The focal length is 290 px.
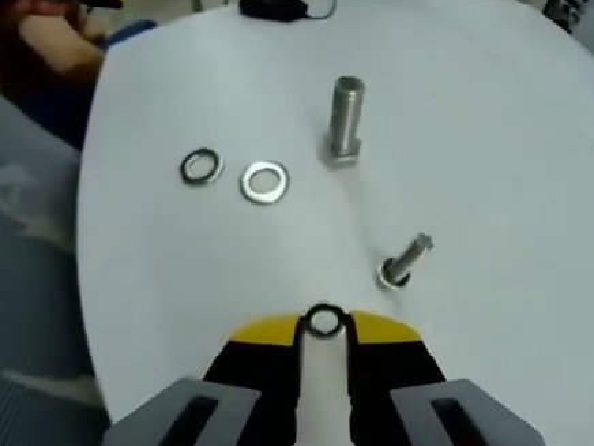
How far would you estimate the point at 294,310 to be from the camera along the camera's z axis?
0.548 feet

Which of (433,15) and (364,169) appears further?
(433,15)

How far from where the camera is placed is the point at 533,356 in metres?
0.137

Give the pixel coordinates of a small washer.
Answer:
(308, 322)

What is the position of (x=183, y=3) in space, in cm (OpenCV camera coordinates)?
(-126.3, -224.4, 222.1)

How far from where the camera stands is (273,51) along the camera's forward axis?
290 millimetres

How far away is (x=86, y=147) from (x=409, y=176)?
1.014ft

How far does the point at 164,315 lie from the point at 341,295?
0.112m

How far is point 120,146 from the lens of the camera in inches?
9.09

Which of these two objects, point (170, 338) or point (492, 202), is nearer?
point (170, 338)

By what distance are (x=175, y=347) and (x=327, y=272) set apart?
10.7 centimetres

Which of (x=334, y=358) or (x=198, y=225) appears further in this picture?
(x=198, y=225)

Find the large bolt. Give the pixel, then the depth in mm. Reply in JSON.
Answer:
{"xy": [345, 117], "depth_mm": 173}

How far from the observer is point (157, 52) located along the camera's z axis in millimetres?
308

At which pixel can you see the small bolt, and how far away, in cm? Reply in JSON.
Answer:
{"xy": [403, 258], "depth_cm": 13.7}

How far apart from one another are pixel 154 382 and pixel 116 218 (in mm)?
126

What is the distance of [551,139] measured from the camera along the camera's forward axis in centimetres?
22.5

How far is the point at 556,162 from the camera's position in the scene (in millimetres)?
210

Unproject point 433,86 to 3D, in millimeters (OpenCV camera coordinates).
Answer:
(146, -142, 258)

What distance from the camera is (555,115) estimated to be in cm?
24.7
